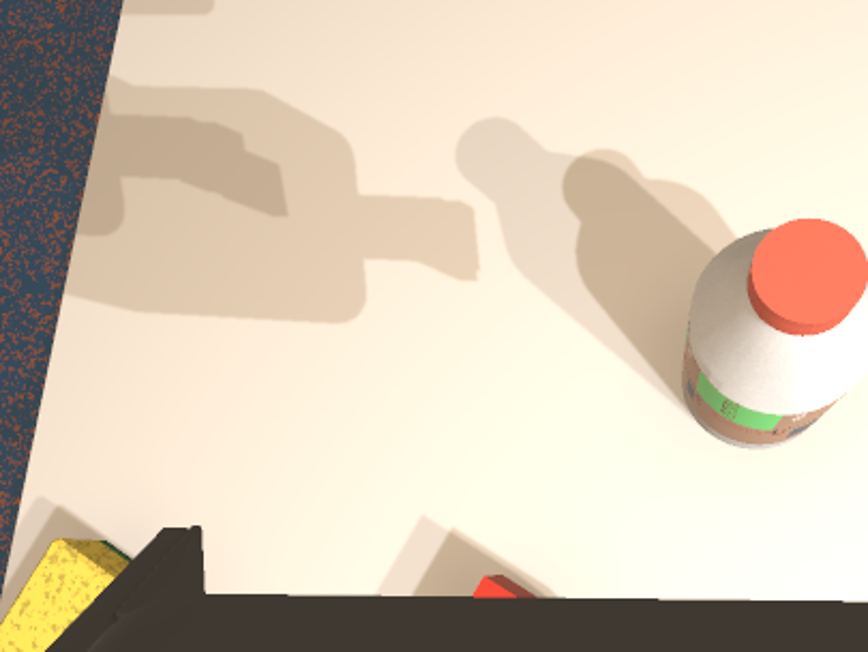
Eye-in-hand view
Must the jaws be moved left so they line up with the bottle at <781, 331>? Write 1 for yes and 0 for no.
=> 0
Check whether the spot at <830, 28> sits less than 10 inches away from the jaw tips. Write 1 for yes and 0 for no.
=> 0
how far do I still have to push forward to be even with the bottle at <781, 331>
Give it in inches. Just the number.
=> 4.7
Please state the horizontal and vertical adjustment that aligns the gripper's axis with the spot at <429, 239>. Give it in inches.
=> left by 1.4, up by 1.5
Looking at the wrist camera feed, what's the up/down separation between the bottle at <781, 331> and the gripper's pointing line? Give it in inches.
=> up by 0.8
